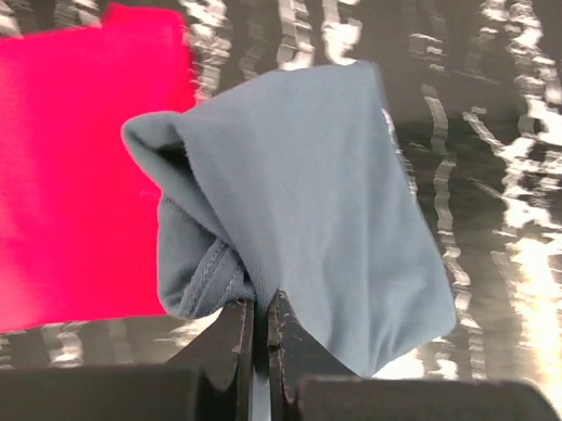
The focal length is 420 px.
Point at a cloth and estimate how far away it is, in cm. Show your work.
Pixel: (40, 206)
Edge pixels: (57, 32), (57, 321)
Apparent span = 321 - 32 = 289 px
Real span ≈ 22.4 cm
Depth = focal length · real span / apparent span = 420 · 22.4 / 289 = 32.6 cm
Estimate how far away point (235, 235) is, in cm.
12.6
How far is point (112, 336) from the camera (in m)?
0.343
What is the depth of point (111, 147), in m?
0.315
